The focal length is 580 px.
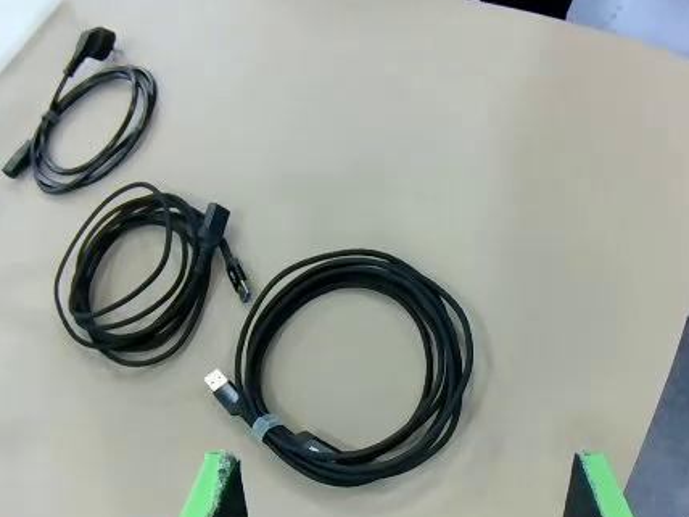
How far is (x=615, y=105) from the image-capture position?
0.404m

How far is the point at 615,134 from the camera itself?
394mm

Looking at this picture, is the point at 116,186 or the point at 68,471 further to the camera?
the point at 116,186

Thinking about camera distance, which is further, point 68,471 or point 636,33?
point 636,33

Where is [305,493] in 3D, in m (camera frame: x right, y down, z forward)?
(-0.026, 0.145, 0.340)

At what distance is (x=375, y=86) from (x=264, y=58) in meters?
0.123

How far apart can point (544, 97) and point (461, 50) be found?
0.087 meters

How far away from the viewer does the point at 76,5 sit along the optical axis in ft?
2.322

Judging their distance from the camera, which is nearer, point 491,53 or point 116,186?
point 491,53

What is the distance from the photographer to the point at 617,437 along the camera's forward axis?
0.305 meters

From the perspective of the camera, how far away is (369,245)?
1.328ft

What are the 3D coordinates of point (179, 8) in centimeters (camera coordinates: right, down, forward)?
(-19.1, -28.9, 61.2)

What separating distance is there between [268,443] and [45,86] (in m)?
0.542

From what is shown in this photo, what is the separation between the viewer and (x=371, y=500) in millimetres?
328

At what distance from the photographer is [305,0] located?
21.70 inches

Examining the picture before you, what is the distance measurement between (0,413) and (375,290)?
0.345 metres

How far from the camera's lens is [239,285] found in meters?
0.413
